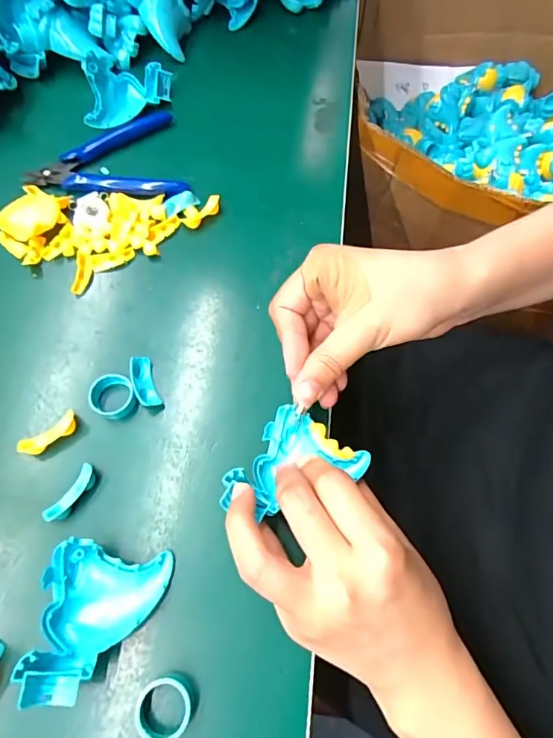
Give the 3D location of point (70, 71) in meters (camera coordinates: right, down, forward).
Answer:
(-0.182, -0.262, 0.410)

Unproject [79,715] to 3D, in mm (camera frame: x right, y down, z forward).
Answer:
(-93, 164, 233)

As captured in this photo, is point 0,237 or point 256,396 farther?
point 0,237

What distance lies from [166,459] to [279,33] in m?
0.413

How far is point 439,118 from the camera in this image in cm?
70.6

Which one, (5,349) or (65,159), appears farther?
(65,159)

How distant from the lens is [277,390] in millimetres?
301

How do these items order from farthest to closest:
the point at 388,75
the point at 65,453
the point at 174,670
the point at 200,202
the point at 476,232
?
the point at 388,75
the point at 476,232
the point at 200,202
the point at 65,453
the point at 174,670

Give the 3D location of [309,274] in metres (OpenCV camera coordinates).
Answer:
(0.018, -0.052, 0.257)

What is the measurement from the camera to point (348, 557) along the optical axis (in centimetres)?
20.9

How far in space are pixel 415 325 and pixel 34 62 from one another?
1.280 ft

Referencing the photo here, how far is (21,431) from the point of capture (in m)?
0.290

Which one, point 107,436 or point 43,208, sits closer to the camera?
point 107,436

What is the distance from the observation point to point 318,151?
388 mm

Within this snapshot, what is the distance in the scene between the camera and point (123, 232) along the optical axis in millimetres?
330

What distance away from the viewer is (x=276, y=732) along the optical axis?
0.764 feet

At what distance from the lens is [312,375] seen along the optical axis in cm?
25.4

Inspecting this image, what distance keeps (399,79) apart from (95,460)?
78.6 cm

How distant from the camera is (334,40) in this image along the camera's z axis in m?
0.456

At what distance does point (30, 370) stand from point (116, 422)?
0.069 meters

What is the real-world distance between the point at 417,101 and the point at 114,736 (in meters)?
0.843

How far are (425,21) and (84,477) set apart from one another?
0.880 m

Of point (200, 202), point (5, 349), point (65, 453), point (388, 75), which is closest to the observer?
point (65, 453)
